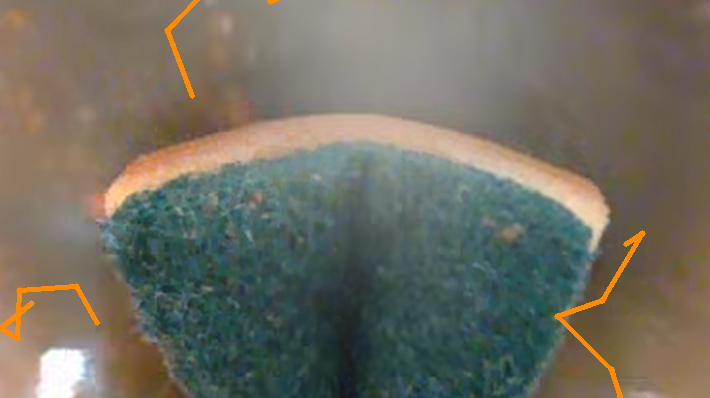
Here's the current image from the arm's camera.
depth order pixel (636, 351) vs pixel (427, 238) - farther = pixel (636, 351)
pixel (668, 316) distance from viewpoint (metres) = 0.091
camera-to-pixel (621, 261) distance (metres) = 0.089
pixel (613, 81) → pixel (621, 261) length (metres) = 0.025
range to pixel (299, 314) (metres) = 0.067
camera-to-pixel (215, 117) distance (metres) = 0.083
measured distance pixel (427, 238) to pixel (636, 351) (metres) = 0.046
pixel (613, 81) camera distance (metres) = 0.084
